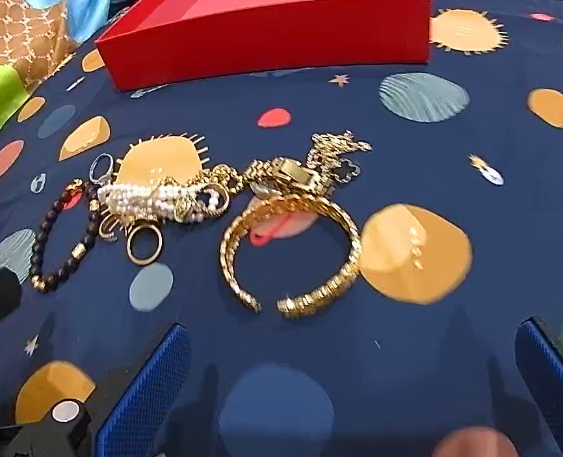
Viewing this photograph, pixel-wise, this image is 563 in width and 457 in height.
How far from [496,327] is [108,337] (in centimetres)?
16.2

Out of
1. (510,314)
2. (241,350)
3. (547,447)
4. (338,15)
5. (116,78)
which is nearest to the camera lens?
(547,447)

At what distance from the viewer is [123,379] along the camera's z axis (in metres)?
0.089

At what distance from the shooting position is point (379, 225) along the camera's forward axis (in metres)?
0.168

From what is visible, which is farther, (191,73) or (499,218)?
(191,73)

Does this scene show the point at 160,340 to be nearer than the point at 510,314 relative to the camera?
Yes

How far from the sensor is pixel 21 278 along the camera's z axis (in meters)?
0.201

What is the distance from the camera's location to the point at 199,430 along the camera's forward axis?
0.442 ft

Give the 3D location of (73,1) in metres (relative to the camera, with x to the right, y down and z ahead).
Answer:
(-0.284, -0.281, 0.409)

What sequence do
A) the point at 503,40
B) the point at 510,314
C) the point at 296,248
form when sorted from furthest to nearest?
the point at 503,40, the point at 296,248, the point at 510,314

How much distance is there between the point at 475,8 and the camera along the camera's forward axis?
269 mm

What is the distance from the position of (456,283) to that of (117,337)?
14.6 centimetres

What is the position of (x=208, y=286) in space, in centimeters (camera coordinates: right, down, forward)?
(-3.2, 2.5, 17.1)

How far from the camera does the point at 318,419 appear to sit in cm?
12.8

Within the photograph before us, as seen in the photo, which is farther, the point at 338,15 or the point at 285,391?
the point at 338,15

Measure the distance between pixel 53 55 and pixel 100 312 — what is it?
0.383 metres

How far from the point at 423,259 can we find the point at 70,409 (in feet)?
0.440

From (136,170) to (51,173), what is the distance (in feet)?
0.273

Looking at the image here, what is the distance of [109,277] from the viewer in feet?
0.614

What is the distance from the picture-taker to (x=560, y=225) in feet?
0.474

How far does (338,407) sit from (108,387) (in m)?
0.078

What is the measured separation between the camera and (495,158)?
0.572 feet

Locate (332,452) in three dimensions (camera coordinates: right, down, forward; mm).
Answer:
(14, 75, 120)
